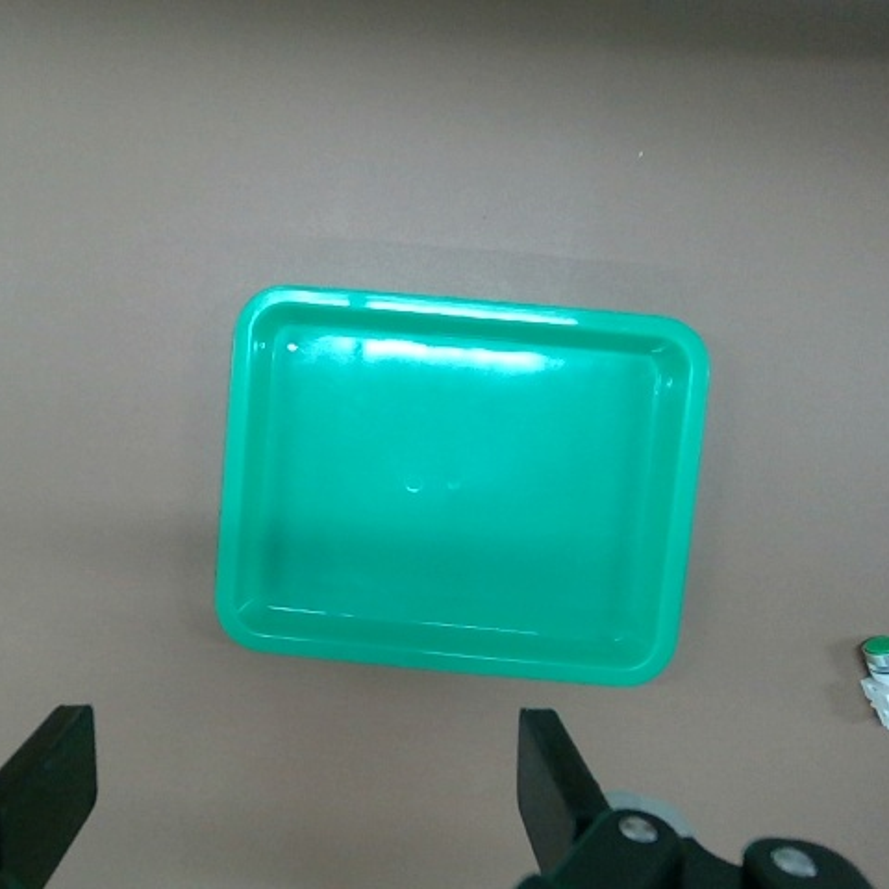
How far off is the green tray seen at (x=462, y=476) from whoever took this picture?
A. 33 in
B. 50 in
C. 21 in
D. 14 in
C. 21 in
The green tray is the target. How far do I shift sideways and vertically to align?
A. left: 4 in; up: 0 in
B. right: 4 in; up: 0 in
B. right: 4 in; up: 0 in
